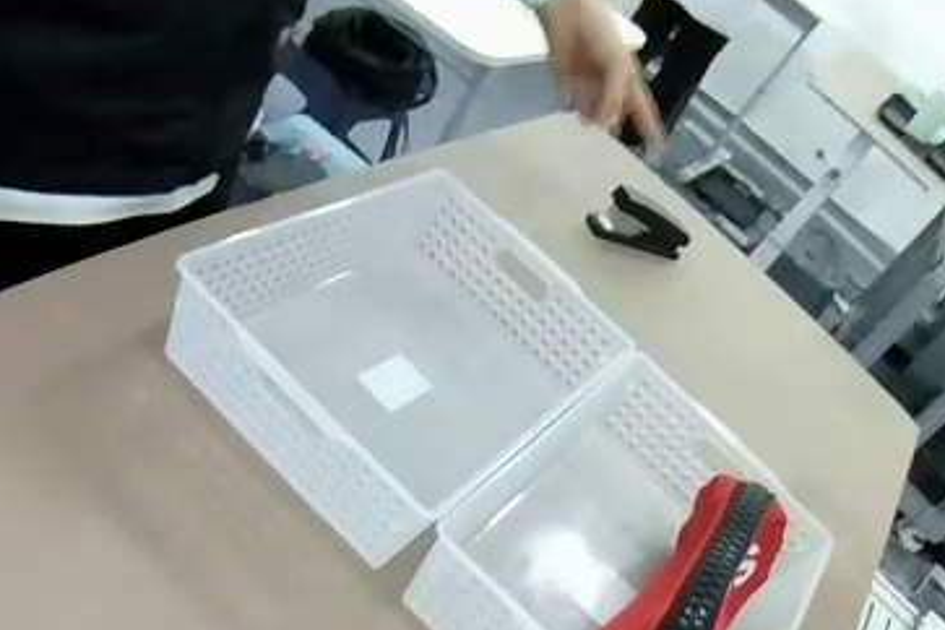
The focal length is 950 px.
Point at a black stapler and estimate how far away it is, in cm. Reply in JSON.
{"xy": [639, 222], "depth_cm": 100.0}
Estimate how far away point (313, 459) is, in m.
0.531
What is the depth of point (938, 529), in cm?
251.2
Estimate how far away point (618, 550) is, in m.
0.669
